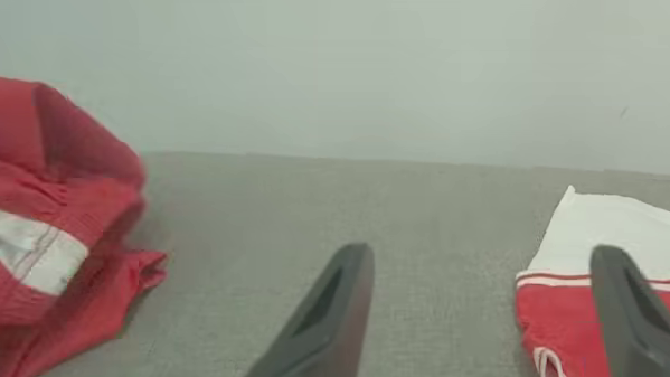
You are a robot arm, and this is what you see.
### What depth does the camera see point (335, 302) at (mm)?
approx. 92 mm

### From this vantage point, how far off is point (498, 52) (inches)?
approx. 22.5 in

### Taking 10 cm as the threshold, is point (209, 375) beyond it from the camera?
yes

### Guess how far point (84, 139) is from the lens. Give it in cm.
approx. 28.5 cm

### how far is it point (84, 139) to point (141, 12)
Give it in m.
approx. 0.358 m

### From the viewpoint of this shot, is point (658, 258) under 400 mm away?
yes

